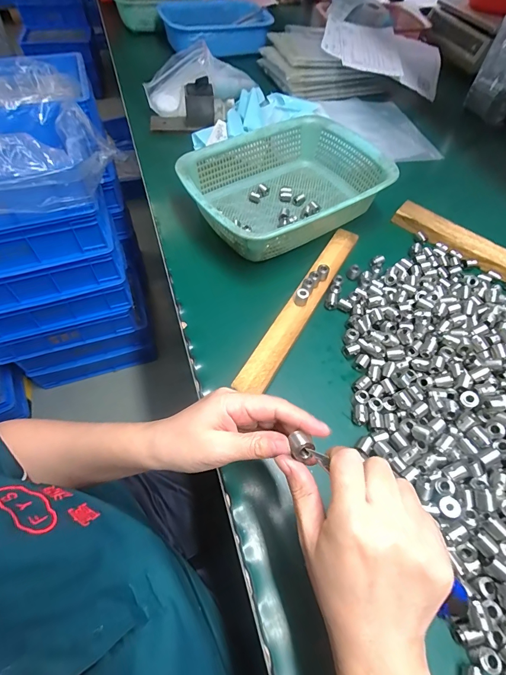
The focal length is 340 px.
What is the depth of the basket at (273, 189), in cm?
54.4
